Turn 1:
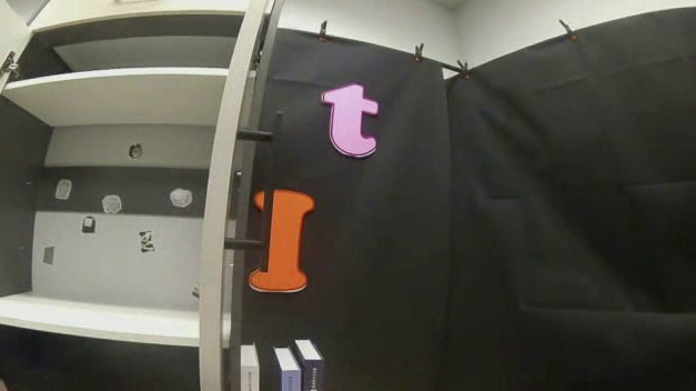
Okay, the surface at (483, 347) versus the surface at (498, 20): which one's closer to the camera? surface at (483, 347)
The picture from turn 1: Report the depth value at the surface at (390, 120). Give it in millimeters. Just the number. 1109
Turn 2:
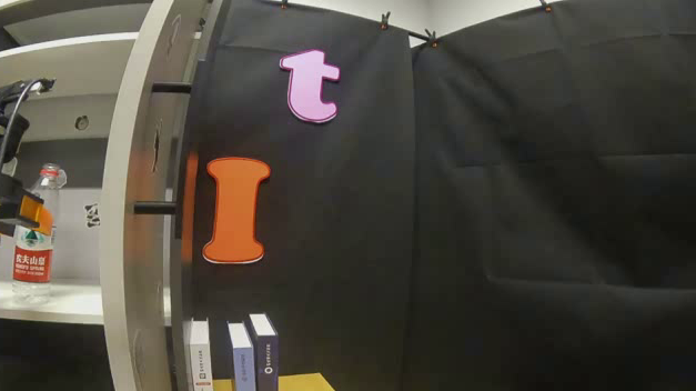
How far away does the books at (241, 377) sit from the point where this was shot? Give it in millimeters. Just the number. 488
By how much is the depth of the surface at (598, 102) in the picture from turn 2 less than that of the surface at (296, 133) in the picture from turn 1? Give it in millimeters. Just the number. 317
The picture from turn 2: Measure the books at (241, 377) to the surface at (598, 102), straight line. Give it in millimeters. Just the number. 1012
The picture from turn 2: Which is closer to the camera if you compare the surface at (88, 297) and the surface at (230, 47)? surface at (88, 297)
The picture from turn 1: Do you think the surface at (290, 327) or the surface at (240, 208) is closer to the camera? surface at (240, 208)
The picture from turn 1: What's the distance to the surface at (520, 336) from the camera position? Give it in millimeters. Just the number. 820
